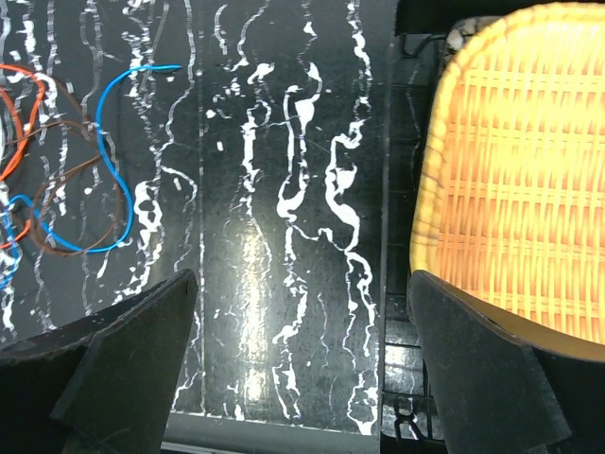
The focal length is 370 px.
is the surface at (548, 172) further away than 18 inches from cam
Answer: nope
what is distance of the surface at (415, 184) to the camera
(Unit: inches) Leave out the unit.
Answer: 10.7
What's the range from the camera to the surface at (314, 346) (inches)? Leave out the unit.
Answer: 11.6
